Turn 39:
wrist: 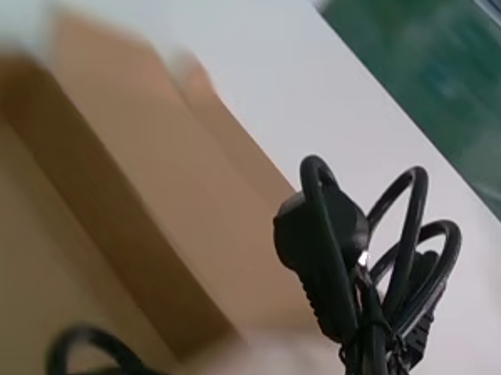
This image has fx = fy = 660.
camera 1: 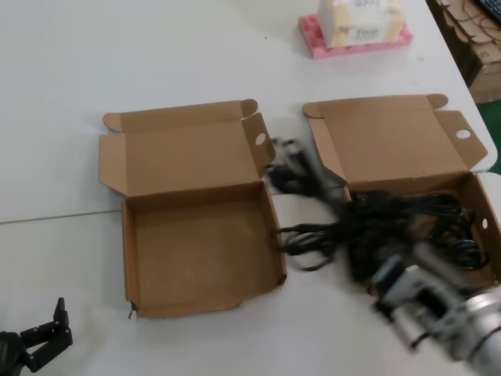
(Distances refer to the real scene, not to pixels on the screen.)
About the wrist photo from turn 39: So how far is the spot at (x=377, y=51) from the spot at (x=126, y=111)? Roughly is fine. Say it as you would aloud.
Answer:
three hundred eleven centimetres
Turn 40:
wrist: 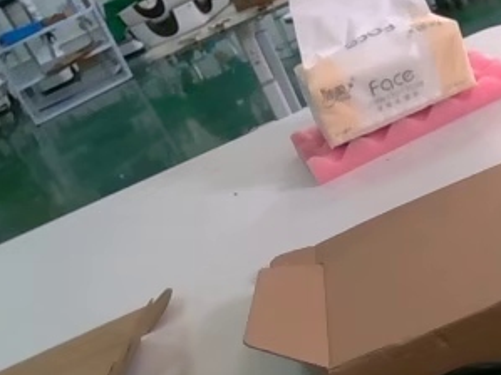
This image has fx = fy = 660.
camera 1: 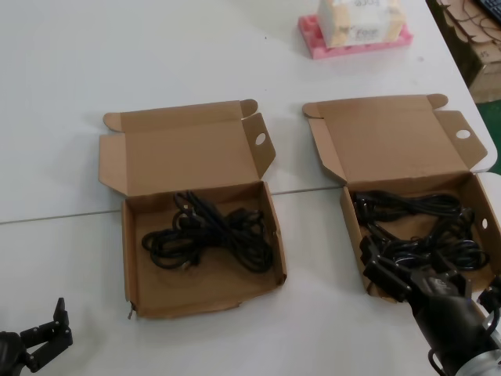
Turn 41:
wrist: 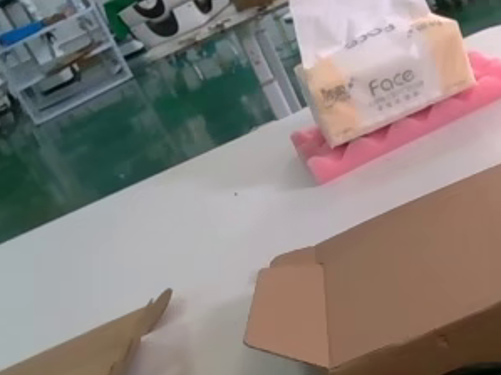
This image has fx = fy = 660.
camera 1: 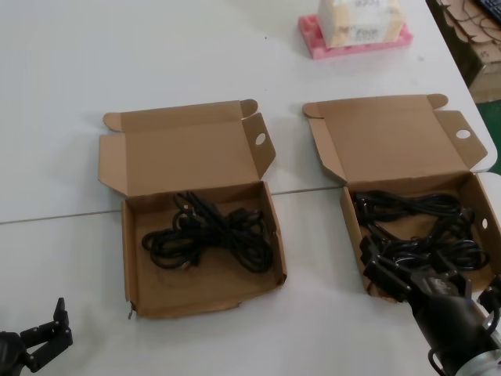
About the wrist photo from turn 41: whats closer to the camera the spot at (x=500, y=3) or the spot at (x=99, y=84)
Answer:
the spot at (x=500, y=3)
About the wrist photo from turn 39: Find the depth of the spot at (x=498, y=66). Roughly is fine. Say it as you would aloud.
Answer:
four hundred sixty-nine centimetres
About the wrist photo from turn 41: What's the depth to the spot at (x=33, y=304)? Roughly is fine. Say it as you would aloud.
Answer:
seventy-two centimetres
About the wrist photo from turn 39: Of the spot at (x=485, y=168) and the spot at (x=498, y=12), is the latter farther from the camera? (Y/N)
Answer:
Y
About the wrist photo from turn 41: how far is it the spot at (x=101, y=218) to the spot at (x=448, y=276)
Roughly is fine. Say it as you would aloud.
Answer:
fifty-eight centimetres
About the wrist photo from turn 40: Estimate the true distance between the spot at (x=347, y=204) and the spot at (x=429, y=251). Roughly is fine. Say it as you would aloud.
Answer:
eighteen centimetres
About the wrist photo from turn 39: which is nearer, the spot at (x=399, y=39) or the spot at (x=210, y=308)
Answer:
the spot at (x=210, y=308)
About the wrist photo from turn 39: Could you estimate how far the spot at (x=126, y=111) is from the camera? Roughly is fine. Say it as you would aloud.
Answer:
fifty centimetres
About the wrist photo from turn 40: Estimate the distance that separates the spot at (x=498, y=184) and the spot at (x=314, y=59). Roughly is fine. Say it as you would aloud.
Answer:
twenty-four centimetres
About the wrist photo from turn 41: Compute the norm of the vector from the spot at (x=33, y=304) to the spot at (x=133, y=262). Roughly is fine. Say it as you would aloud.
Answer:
twelve centimetres
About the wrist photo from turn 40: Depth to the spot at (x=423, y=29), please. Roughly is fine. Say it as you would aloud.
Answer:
sixty centimetres
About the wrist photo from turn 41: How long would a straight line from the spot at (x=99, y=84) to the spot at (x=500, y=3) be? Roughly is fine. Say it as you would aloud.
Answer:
three hundred eighty-one centimetres
